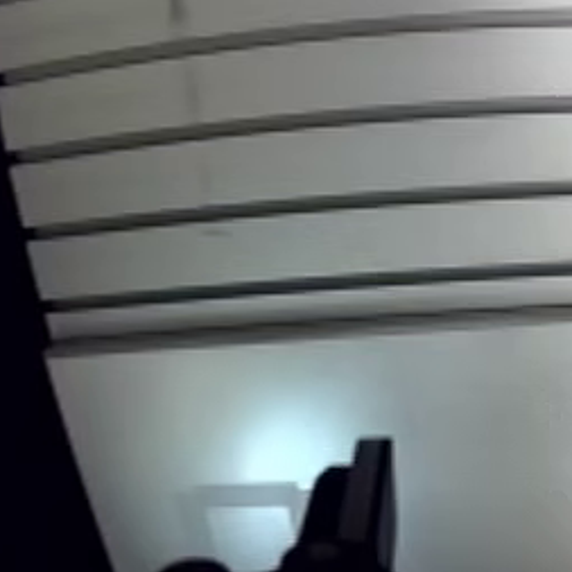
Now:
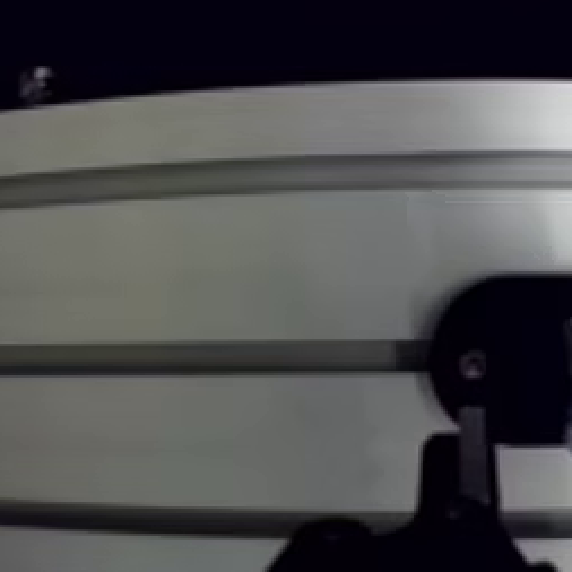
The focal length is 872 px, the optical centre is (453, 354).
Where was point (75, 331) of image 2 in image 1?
out of view
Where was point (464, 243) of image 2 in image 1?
out of view
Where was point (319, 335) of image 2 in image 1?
out of view
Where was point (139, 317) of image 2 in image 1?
out of view
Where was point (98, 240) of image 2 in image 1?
out of view
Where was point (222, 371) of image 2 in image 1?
out of view
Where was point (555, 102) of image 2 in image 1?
out of view
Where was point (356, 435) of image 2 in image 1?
out of view
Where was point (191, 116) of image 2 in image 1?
out of view
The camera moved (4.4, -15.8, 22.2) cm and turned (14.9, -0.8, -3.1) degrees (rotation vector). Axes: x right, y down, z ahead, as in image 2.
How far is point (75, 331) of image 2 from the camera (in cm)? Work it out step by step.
Match in image 1: out of view, so can't triangulate
Estimated depth ≈ 23.4 cm
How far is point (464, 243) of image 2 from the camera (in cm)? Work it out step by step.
Match in image 1: out of view, so can't triangulate
Estimated depth ≈ 22.9 cm
